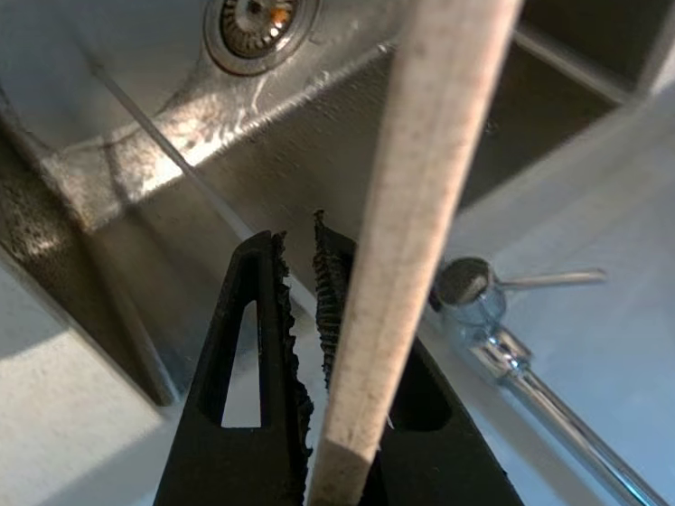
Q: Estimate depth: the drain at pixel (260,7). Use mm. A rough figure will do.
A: 512 mm.
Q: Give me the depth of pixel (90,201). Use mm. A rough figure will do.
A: 518 mm.
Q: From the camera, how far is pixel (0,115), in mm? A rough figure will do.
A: 415 mm.
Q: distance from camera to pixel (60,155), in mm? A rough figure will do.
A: 472 mm.
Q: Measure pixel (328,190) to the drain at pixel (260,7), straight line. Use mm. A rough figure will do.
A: 175 mm.
